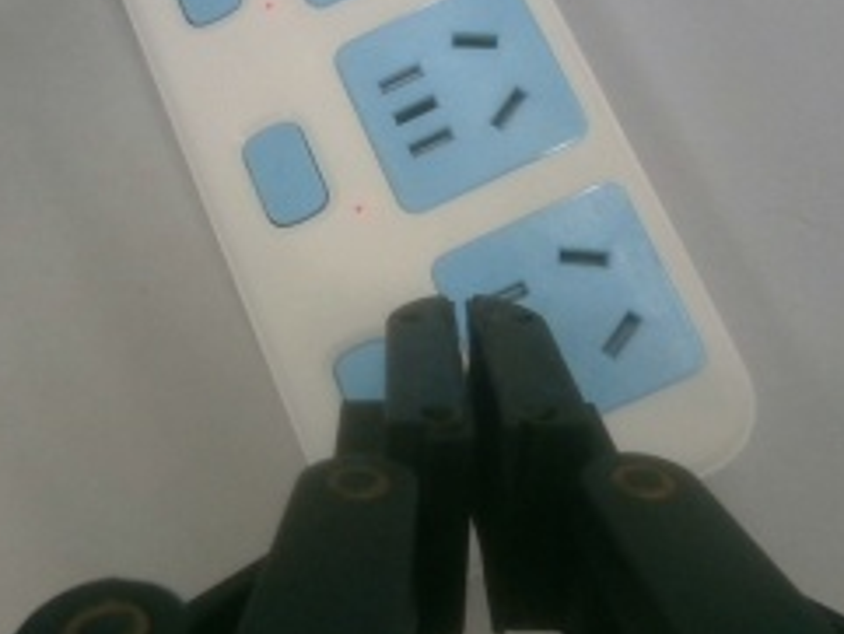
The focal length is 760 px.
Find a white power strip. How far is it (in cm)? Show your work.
Location: (411, 155)
Edge pixels: (226, 249), (602, 96)
Size in the image = sqrt((602 - 226)^2 + (249 - 96)^2) = 406 px
Actual size ≈ 6.9 cm
Distance = focal length * actual size / size in the image = 760 * 6.9 / 406 = 12.9 cm
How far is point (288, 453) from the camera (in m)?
0.155
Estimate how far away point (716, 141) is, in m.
0.151
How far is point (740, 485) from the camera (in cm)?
14.2
